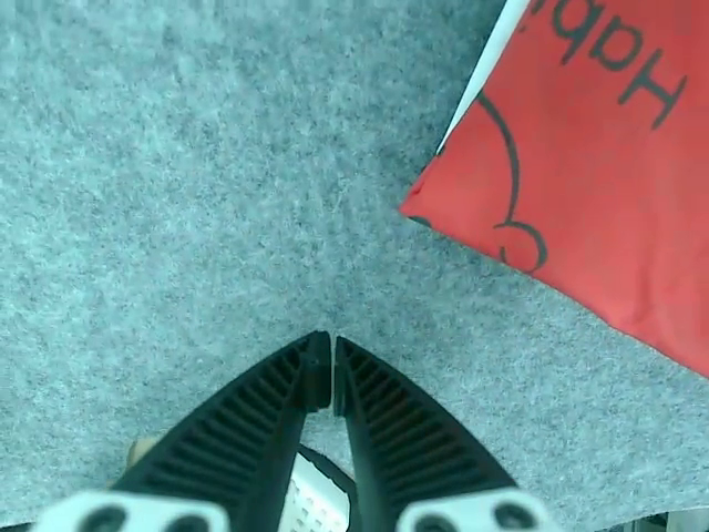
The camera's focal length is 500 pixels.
- What's nearer the camera in this picture, the red shirt at <598, 166> or the spot at <454, 400>? Return JSON.
- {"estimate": "red shirt at <598, 166>"}
- Distance between the red shirt at <598, 166> and the spot at <454, 400> please
I need it in inches. Return JSON.
- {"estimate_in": 5.2}
- Q: distance between the spot at <100, 51> and the spot at <84, 452> (inches)? Return JSON.
- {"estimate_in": 8.1}
- Which has more distance from the camera: the spot at <100, 51> or the spot at <513, 340>? Return JSON.
- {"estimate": "spot at <513, 340>"}
- Which has more distance from the camera: the spot at <440, 113> or the spot at <351, 321>? Return JSON.
- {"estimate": "spot at <351, 321>"}
